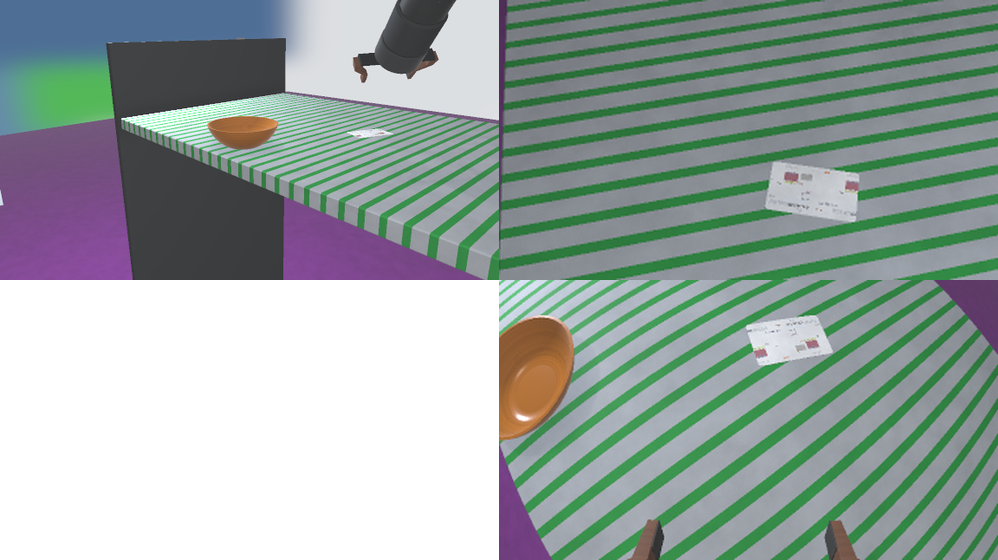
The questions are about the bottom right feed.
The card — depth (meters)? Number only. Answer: 0.312
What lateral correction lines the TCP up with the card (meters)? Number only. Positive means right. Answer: 0.046
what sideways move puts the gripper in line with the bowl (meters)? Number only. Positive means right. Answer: -0.260
